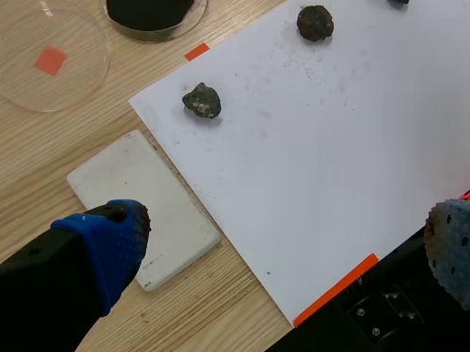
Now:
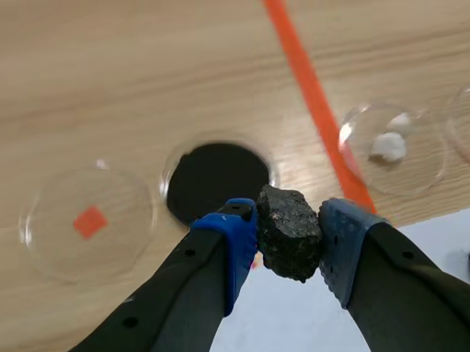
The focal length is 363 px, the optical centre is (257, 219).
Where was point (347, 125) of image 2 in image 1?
out of view
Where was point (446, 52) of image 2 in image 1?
out of view
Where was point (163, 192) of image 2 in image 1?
[106, 12]
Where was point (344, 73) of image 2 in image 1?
out of view
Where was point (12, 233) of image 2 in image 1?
out of view
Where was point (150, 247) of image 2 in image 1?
[113, 62]
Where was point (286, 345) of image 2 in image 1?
[255, 96]
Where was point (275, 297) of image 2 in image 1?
[233, 65]
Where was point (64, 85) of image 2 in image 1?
out of view
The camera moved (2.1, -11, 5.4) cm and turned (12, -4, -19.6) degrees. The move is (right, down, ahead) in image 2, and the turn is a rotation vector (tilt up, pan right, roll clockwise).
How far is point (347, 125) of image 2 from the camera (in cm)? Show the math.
Same point in image 1: out of view, so can't triangulate
Depth by eye ≈ 30.8 cm
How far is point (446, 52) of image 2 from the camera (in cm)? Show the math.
Same point in image 1: out of view, so can't triangulate
Depth by eye ≈ 34.8 cm
